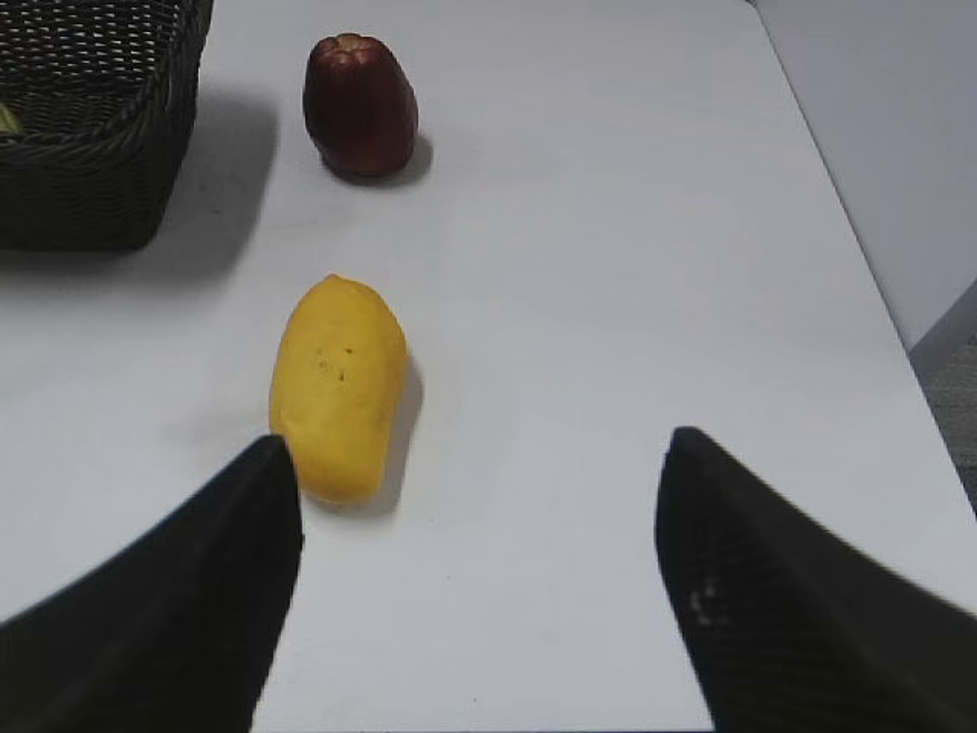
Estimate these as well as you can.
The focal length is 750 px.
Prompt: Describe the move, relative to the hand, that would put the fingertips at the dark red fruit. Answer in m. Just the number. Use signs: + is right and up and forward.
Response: [-0.070, 0.012, 0.388]

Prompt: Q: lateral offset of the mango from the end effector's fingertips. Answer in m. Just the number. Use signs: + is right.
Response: -0.063

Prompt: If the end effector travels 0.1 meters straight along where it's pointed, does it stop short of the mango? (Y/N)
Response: Y

